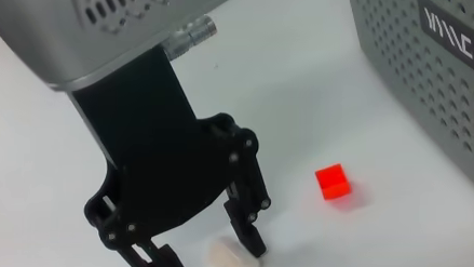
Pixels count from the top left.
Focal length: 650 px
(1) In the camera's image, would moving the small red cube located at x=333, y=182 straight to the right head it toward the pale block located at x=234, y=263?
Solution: No.
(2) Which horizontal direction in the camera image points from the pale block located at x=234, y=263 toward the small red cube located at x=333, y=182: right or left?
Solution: Right.
